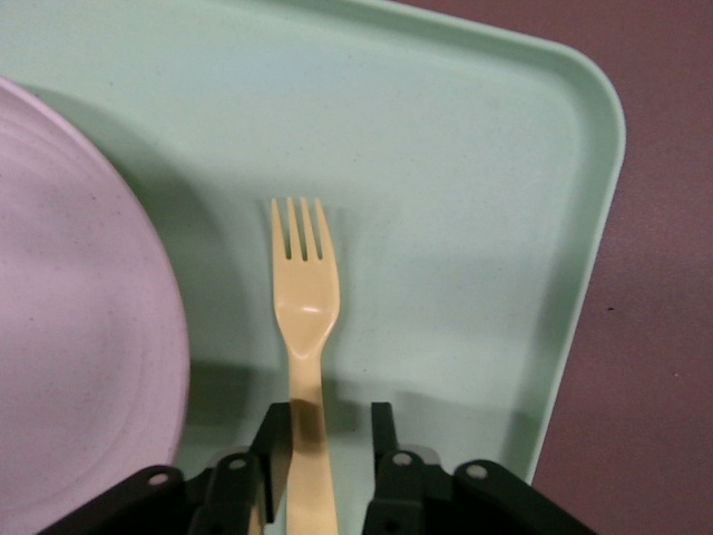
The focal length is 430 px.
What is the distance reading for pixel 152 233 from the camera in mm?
139

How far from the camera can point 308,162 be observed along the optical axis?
0.161 meters

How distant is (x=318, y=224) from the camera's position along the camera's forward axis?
162 mm

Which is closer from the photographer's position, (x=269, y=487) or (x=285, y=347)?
(x=269, y=487)

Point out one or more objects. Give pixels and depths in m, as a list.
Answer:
- plate (77, 312): 0.162 m
- fork (303, 301): 0.158 m

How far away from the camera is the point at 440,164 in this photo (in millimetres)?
163

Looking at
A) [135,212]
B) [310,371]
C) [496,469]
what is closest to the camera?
[496,469]

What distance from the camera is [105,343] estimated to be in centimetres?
16.5

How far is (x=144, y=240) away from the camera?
14.9 cm

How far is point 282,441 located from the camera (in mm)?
141

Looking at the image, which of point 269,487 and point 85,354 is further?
point 85,354

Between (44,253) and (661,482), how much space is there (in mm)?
267

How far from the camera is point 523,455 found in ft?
0.571

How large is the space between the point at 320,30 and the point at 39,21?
99 millimetres

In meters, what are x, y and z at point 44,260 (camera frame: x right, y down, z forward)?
(-0.117, -0.003, 0.159)

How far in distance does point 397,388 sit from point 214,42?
0.147m

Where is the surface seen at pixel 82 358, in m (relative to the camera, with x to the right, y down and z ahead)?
(-0.106, 0.034, 0.165)
